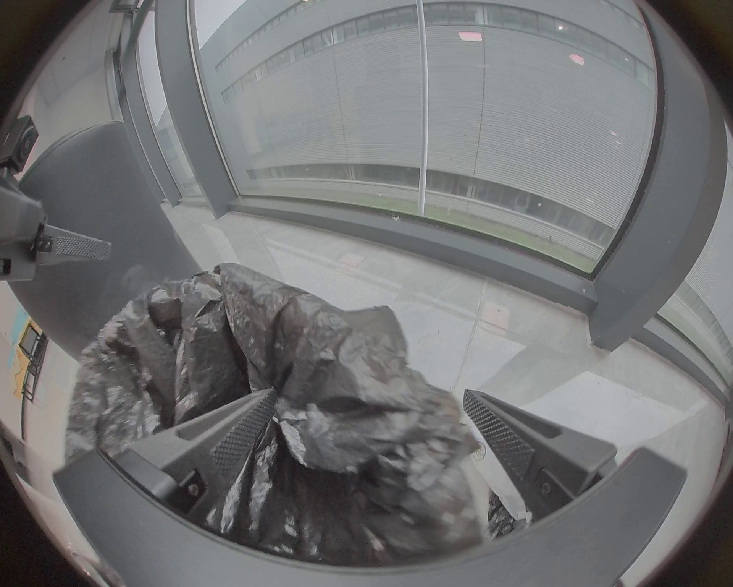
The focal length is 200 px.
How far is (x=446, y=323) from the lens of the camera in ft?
1.109

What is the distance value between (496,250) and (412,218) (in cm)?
22.4

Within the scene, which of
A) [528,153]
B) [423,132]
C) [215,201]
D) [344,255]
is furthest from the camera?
[215,201]

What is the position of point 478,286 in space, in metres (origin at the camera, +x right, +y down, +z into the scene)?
(0.238, -0.018, 0.387)

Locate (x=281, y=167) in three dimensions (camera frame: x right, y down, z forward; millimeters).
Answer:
(-303, -452, 603)

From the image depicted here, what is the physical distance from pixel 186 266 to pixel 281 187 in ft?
1.768

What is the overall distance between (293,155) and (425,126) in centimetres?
43.6

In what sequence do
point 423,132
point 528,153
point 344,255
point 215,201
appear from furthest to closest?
point 215,201 → point 344,255 → point 423,132 → point 528,153

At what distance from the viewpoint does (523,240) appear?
37.2cm

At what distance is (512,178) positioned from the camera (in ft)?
1.001

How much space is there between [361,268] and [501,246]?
0.331 metres

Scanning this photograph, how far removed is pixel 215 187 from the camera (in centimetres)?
73.7

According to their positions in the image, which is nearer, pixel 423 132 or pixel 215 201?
pixel 423 132

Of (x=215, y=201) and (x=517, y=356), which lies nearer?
(x=517, y=356)

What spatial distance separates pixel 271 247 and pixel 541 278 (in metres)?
0.699

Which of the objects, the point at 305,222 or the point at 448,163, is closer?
the point at 448,163

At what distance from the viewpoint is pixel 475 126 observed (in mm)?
278

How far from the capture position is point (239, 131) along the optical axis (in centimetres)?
56.3

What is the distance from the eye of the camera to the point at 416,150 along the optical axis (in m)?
0.374

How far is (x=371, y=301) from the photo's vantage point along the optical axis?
38.8 cm

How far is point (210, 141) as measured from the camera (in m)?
0.610

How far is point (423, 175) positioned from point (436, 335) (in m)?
0.354

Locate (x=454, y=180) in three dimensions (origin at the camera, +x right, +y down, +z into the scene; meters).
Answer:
(0.192, -0.249, 0.379)
